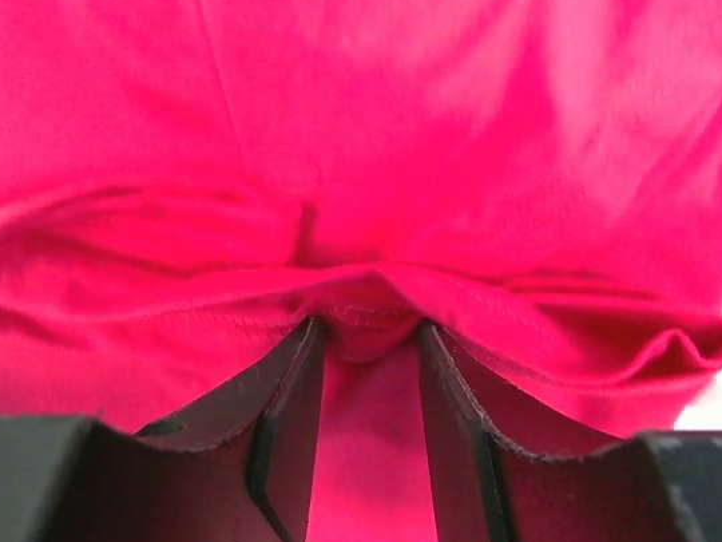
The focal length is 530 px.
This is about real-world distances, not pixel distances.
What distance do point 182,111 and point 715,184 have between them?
150mm

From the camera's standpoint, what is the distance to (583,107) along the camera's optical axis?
135 millimetres

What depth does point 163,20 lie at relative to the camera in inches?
5.33

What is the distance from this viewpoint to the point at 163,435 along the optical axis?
0.07 meters

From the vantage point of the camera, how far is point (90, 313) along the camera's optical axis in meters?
0.15

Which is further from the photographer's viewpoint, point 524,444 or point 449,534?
point 449,534

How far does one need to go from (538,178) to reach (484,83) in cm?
3.0

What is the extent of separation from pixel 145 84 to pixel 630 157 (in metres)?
0.13

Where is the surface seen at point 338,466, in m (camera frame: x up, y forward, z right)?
(-0.064, 0.172, -0.007)

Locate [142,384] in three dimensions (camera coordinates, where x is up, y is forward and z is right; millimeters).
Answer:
(-36, 166, -68)

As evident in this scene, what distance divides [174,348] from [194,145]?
0.199 ft

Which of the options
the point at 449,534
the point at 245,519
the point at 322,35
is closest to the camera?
the point at 245,519

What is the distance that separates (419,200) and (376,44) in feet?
0.14

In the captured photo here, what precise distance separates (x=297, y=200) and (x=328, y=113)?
0.97 inches

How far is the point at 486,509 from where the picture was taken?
0.06 m

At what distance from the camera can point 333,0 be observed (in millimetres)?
134

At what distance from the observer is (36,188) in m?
0.15

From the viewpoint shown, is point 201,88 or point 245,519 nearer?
point 245,519

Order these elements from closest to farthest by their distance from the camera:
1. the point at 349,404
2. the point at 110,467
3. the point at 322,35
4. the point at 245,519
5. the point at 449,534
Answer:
the point at 110,467
the point at 245,519
the point at 449,534
the point at 322,35
the point at 349,404

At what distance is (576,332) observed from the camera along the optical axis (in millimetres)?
153

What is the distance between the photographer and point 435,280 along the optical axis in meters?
0.14

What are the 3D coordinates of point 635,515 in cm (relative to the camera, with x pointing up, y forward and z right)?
(-1.6, 3.4, 1.8)

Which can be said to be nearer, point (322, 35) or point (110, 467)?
point (110, 467)
